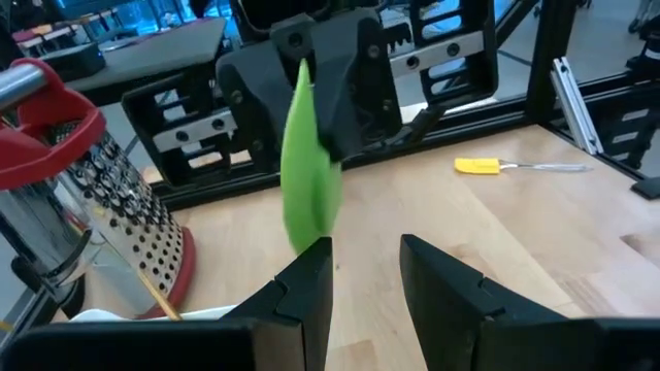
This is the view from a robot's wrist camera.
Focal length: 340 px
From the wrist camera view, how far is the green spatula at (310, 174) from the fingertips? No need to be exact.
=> I'd put it at 0.03 m.
